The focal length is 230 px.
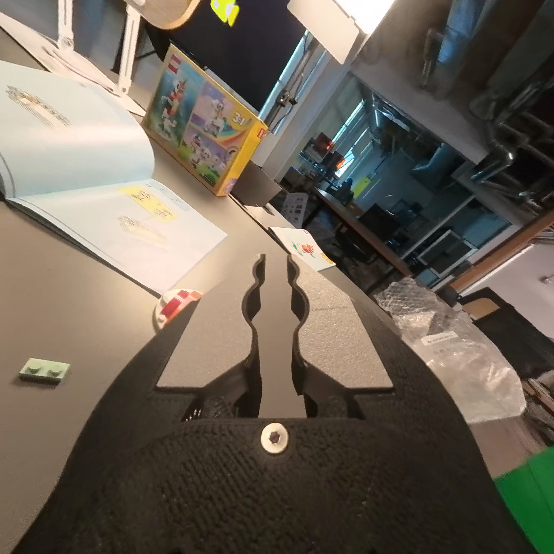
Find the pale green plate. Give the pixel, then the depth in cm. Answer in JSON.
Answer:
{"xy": [45, 373], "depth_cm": 11.3}

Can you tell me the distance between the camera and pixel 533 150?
336.3cm

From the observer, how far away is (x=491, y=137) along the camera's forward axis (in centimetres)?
350.0

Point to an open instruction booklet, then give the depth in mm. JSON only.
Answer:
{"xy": [105, 209], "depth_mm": 218}

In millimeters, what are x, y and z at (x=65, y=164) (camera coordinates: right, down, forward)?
(-183, -97, 201)

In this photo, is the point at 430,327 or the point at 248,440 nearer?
the point at 248,440

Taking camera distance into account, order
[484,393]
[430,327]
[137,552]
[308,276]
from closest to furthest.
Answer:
[137,552] → [308,276] → [484,393] → [430,327]

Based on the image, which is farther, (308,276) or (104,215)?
(104,215)

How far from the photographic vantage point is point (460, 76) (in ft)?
11.684

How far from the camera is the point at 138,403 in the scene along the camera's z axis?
0.061 m

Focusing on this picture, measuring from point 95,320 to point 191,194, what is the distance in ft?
0.879

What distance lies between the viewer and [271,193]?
0.561 metres

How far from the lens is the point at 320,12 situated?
1.796 ft

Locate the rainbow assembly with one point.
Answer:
[177, 302]

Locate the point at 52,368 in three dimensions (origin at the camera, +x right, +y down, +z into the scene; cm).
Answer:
(-11.1, 4.5, 11.5)

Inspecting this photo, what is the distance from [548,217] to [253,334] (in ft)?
18.216

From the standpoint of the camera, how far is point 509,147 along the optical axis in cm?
345.9

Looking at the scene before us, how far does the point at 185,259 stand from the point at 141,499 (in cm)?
22.0

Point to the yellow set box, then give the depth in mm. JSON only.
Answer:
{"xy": [204, 129], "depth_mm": 391}

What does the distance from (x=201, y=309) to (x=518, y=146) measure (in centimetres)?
523.8

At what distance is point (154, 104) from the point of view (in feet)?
1.337
